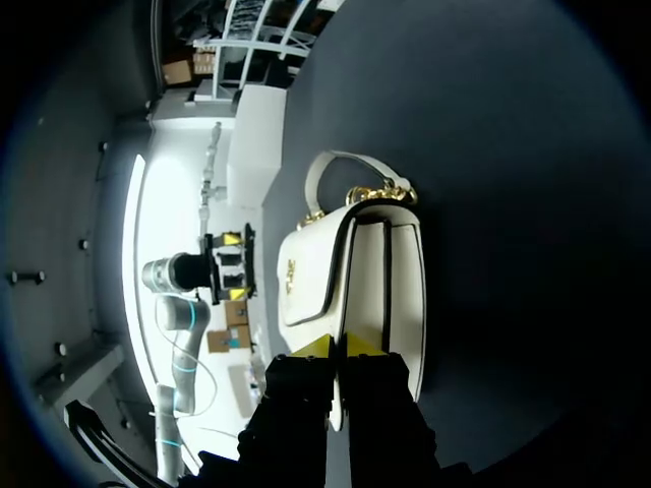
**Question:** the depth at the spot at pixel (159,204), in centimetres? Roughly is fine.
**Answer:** Roughly 217 centimetres

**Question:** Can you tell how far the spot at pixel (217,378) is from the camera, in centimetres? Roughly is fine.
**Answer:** Roughly 240 centimetres

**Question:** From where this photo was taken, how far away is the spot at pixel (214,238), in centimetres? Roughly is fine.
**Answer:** Roughly 38 centimetres

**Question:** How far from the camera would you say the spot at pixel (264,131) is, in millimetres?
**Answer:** Roughly 498 millimetres

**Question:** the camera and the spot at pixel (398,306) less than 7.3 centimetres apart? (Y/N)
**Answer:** N

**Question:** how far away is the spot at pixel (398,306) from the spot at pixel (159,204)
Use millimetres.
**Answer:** Roughly 3288 millimetres

